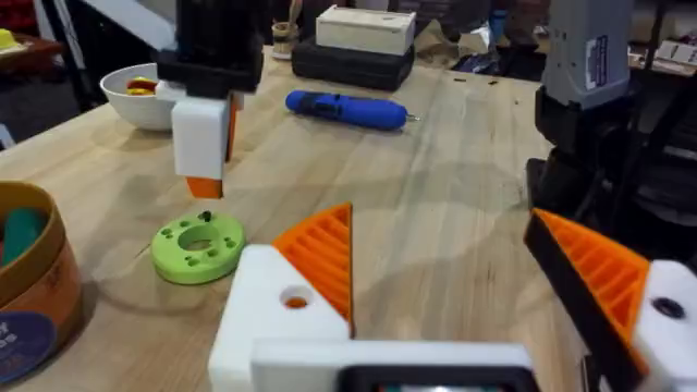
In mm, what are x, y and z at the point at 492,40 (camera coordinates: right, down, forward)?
(633, -684, 1705)

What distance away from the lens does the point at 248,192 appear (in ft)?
1.61

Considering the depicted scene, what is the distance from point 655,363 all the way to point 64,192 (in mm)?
565

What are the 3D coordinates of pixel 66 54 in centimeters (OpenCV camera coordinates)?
(-175.0, -91.1, 249.0)

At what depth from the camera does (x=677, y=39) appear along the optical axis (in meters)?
1.49

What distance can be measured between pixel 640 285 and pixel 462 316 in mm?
214

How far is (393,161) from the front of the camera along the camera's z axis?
0.57 meters

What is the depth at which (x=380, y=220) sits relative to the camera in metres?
0.46

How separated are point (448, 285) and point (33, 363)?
33.9cm

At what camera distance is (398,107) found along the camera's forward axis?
2.043ft

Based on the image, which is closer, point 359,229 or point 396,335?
point 396,335

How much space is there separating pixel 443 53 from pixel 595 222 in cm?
123.8

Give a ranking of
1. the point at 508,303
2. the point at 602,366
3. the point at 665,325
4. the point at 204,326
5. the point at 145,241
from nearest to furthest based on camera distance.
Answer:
the point at 665,325 < the point at 602,366 < the point at 204,326 < the point at 508,303 < the point at 145,241

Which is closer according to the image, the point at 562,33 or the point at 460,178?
the point at 562,33

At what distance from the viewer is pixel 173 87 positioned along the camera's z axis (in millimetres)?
284

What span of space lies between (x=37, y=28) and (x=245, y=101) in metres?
3.39

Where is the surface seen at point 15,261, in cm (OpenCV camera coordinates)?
(-20.6, 3.9, 24.8)

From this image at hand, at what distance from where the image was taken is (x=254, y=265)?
0.476ft

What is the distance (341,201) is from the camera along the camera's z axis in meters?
0.48

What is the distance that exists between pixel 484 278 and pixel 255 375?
12.51 inches

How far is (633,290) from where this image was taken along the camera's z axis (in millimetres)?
149

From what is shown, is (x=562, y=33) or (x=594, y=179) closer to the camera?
(x=562, y=33)

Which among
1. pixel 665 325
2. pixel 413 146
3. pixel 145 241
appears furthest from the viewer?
pixel 413 146
